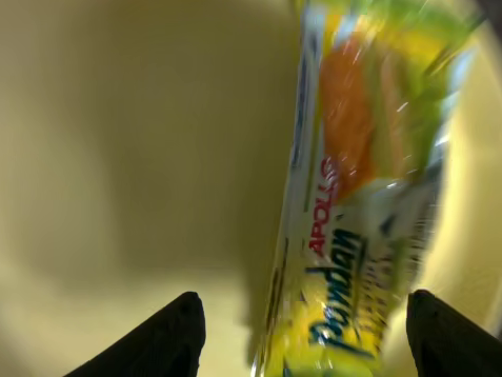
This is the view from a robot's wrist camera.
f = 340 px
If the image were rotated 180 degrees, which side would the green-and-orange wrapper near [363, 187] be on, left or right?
Left
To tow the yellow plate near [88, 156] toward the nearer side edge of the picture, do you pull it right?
No
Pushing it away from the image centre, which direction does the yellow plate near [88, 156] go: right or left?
Left
